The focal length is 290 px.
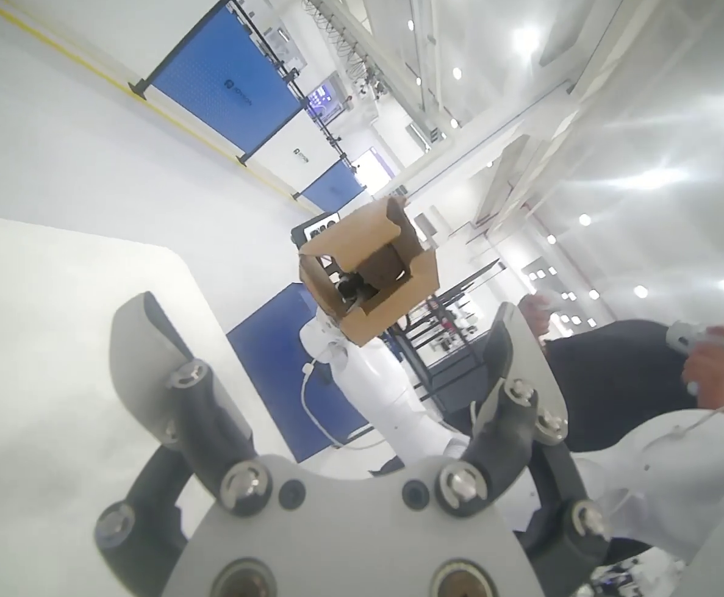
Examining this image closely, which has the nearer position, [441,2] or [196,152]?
[196,152]

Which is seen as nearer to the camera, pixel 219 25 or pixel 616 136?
pixel 219 25

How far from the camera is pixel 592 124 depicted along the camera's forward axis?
17.909ft

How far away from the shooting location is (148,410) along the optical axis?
77mm

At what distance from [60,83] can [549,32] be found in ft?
22.523

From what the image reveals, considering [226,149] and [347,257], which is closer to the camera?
[347,257]

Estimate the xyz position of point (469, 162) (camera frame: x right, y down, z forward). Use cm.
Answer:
(225.9, -285.9, 604.0)

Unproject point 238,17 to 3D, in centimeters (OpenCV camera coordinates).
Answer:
(-106.4, -240.7, 229.3)

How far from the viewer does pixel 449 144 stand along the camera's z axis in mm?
6015

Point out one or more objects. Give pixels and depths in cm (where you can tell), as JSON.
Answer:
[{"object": "carton", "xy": [357, 233]}, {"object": "bench", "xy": [71, 275], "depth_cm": 42.5}]

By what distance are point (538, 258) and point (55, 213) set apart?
28.619 ft

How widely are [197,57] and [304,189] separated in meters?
2.574

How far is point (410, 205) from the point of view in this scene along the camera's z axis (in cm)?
645.1

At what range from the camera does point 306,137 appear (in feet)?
12.842

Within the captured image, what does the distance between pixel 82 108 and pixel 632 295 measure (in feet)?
29.267

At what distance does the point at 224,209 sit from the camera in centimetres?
259.4

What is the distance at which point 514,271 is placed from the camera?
7643mm

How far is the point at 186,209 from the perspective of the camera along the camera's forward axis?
82.09 inches
